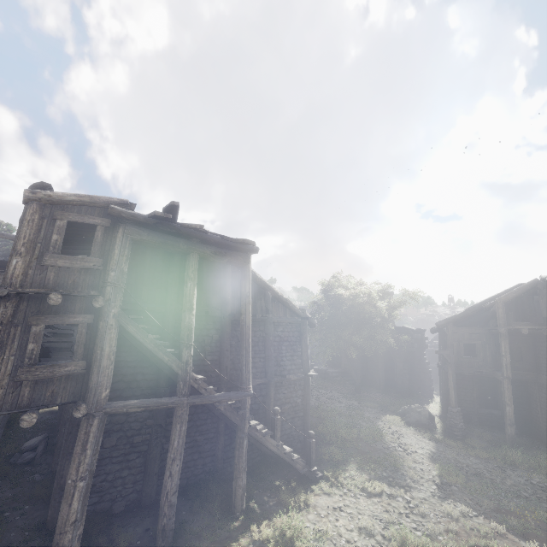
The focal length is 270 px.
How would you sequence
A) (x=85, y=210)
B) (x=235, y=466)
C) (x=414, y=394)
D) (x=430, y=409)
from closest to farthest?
(x=85, y=210)
(x=235, y=466)
(x=430, y=409)
(x=414, y=394)

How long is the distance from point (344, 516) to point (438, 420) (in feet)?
44.3

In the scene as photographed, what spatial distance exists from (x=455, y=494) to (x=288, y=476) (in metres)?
6.57

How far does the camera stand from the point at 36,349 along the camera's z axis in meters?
6.73

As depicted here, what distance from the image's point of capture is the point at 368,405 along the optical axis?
68.6 ft

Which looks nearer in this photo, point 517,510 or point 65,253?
point 517,510

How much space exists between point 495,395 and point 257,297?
21.6 m

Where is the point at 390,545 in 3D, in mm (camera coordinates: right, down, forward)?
(3422, 7986, 8023)

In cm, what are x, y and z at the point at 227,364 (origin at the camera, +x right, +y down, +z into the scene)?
(-199, 396, 1190)

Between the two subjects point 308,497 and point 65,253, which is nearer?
point 308,497

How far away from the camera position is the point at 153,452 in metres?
9.57

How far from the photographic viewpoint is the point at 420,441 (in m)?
15.2

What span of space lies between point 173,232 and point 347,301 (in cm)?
1802

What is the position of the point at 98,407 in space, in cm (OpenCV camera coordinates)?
(-456, 349, 714)

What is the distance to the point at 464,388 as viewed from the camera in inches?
806

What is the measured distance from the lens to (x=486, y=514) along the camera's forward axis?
9602mm

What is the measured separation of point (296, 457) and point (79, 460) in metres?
7.30

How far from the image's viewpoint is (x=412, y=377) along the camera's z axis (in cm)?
2964

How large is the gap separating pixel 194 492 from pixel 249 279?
7823mm

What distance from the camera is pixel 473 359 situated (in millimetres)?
18797

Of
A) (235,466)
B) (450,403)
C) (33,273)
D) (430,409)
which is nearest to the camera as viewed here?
(33,273)

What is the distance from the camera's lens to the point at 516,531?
8.77 meters

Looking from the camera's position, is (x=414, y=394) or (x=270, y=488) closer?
(x=270, y=488)
